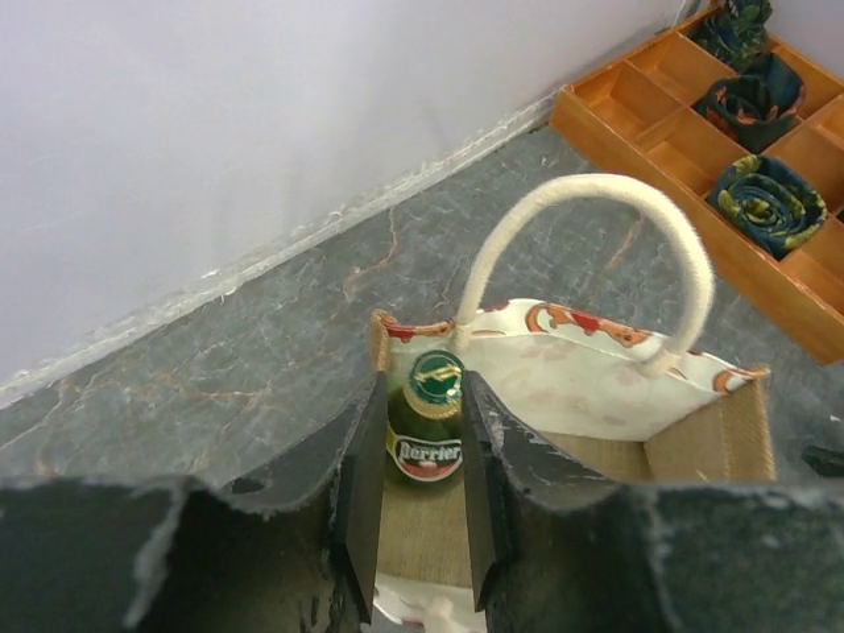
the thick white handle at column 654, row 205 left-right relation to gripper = right
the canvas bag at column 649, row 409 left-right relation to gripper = right
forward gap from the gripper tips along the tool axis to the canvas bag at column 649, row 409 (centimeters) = 8.1
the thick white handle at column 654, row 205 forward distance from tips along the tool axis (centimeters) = 7.3
